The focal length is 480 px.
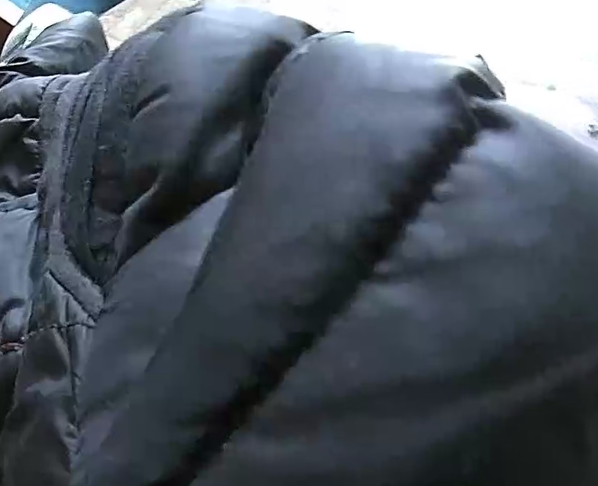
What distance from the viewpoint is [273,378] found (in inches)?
2.20

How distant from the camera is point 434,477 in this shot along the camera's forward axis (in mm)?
45

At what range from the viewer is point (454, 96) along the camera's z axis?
0.060m

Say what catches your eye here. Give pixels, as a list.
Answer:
- black quilted puffer jacket (299, 352)

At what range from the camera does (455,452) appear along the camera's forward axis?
0.046 m

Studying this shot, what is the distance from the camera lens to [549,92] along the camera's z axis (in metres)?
0.133

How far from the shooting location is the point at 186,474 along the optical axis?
0.055 m

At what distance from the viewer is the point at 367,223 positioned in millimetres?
57

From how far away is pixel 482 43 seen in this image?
153mm
